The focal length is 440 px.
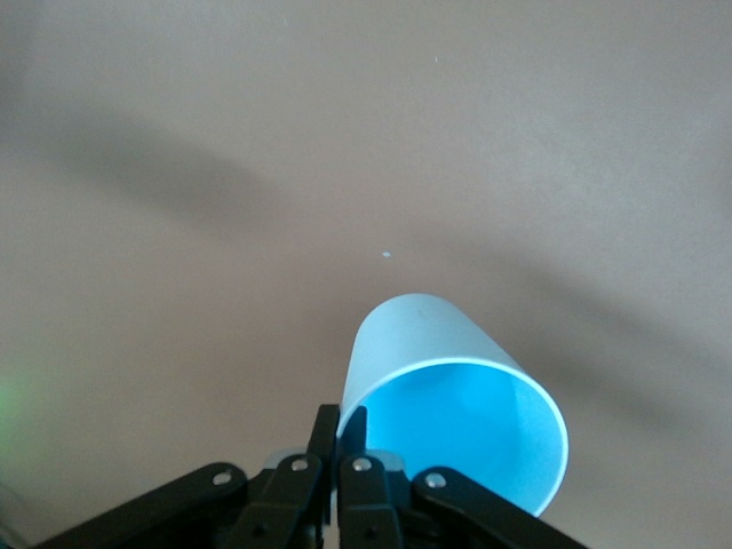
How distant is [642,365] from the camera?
0.56m

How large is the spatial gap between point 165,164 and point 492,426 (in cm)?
40.9

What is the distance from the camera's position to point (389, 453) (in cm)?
13.1

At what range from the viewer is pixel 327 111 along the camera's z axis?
0.43 metres

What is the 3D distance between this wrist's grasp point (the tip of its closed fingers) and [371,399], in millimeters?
58

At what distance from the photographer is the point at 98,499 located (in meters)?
0.61

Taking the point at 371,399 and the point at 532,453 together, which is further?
the point at 371,399

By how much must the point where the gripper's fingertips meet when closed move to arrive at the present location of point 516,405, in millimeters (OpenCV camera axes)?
(69, -12, 11)

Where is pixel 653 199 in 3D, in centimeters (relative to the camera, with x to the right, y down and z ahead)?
(31.2, -8.8, 48.2)

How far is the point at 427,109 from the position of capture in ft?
1.44

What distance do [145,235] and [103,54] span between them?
0.17 m

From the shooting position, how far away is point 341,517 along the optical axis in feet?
0.30

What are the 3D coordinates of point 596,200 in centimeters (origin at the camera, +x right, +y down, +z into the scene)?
(24.7, -8.6, 48.0)

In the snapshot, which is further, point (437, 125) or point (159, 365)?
point (159, 365)

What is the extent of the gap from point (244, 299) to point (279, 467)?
407 mm

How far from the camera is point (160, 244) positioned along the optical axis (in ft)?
1.57

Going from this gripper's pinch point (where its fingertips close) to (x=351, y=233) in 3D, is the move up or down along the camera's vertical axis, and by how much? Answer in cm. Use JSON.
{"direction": "up", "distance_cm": 11.2}

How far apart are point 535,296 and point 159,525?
1.610ft

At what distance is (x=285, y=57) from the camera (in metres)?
0.41

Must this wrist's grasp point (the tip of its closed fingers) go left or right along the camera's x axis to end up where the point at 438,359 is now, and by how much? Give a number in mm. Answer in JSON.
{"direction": "right", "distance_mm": 31}

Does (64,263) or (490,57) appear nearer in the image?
(490,57)

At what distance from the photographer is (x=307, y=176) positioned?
1.501 ft

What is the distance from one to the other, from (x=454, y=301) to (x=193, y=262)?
298 millimetres

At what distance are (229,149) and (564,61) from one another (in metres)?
0.34

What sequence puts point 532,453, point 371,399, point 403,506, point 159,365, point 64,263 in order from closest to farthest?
point 403,506 < point 532,453 < point 371,399 < point 64,263 < point 159,365

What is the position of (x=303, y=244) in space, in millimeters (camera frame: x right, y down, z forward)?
(-72, -38, 485)

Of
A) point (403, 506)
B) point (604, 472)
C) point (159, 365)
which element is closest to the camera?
point (403, 506)
